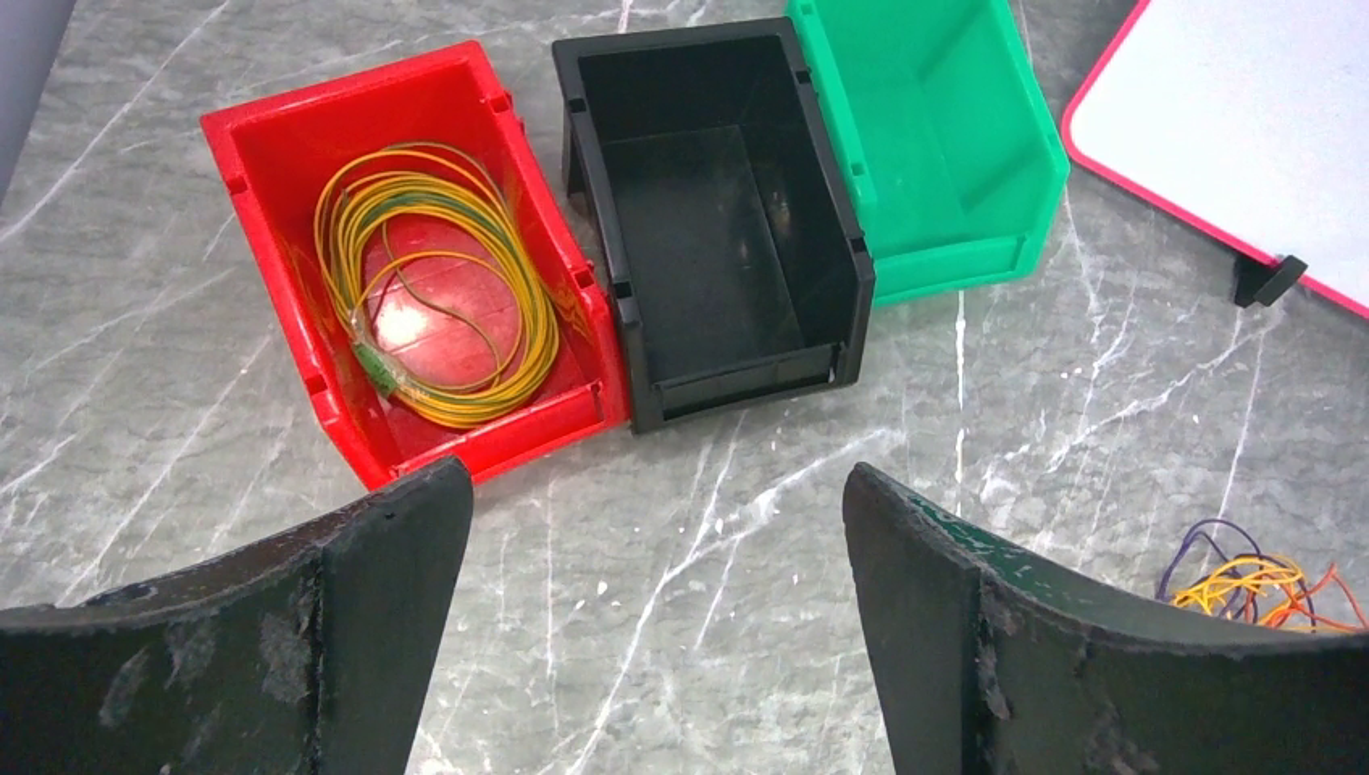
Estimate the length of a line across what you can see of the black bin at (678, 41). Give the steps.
Real size ≈ 11.8 cm
Edge pixels: (601, 241), (841, 174)
Size in the image = √((841 - 601)² + (241 - 174)²) = 249 px
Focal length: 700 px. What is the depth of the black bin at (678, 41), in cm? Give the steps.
Distance = focal length · real size / size in the image = 700 · 11.8 / 249 = 33.2 cm
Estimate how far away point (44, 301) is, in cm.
32.7
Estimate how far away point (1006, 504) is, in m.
0.395
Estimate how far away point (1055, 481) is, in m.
0.404
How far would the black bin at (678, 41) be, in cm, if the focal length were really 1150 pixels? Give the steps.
Distance = focal length · real size / size in the image = 1150 · 11.8 / 249 = 54.5 cm
